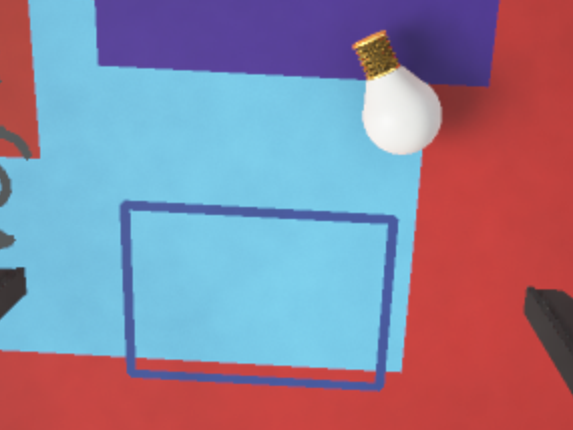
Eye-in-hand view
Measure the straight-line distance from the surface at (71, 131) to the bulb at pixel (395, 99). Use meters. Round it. 0.11
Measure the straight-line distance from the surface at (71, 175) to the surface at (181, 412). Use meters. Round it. 0.10
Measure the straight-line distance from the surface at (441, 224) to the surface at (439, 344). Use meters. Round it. 0.05
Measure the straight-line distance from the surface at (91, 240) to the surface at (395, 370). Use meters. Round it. 0.12
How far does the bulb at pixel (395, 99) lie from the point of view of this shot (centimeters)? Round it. 19
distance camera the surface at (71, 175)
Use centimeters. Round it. 24
